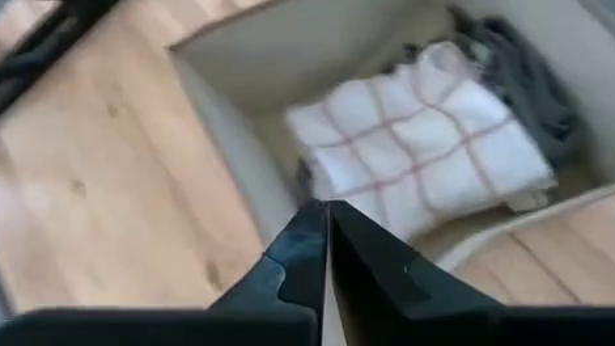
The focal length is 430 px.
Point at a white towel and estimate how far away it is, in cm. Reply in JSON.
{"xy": [419, 150], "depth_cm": 42.7}
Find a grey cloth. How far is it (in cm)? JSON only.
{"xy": [517, 75], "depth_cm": 39.6}
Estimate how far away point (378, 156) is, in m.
0.44
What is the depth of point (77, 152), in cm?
64.5
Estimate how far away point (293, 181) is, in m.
0.50
